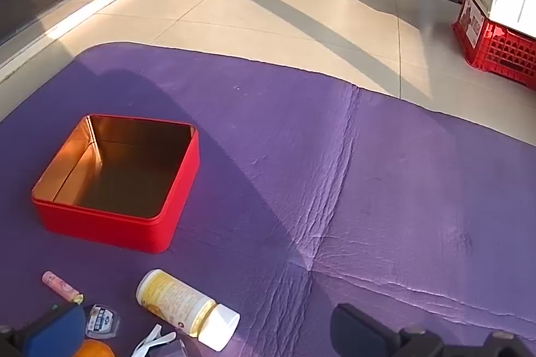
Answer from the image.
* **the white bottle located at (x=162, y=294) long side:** 112 millimetres
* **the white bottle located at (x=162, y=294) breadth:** 46 millimetres
